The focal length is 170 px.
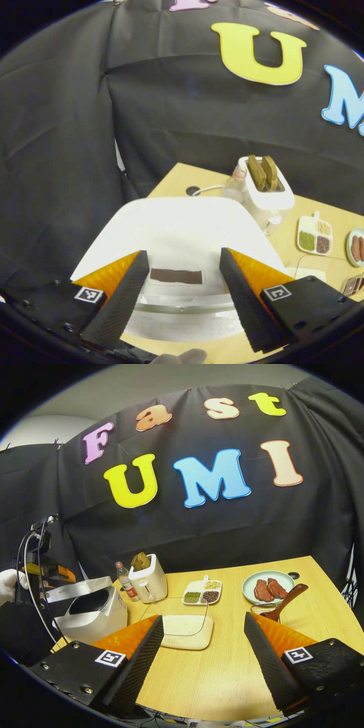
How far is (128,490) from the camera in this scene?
835 mm

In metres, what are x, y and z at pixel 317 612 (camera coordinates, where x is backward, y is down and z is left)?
(-0.330, 0.232, -0.408)

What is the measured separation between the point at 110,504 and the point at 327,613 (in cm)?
117.6

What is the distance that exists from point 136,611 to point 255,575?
1.733ft

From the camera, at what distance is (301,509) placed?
64.7 centimetres

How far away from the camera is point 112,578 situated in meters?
1.107

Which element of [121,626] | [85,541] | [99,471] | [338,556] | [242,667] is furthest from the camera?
[85,541]

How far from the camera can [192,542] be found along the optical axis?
34.69 inches

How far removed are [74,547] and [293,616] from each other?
1.397 metres

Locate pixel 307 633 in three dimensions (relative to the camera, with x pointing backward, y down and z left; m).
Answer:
(-0.283, 0.273, -0.333)

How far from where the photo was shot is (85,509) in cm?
94.1

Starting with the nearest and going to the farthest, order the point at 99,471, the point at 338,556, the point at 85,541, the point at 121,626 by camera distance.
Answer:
the point at 121,626 < the point at 338,556 < the point at 99,471 < the point at 85,541

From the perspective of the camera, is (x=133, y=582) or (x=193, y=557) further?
(x=193, y=557)

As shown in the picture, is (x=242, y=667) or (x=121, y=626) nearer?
(x=242, y=667)

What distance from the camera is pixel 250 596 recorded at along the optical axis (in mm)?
514

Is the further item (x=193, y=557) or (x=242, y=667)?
(x=193, y=557)

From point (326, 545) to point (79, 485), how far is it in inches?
62.43

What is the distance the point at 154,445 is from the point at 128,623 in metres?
0.973

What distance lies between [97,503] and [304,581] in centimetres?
118.4

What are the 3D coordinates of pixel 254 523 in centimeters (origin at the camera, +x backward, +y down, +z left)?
(-75.5, -13.3, -35.7)

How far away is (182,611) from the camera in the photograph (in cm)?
56.0

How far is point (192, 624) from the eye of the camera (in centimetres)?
46.8

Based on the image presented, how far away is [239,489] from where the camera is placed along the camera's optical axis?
28.30 inches
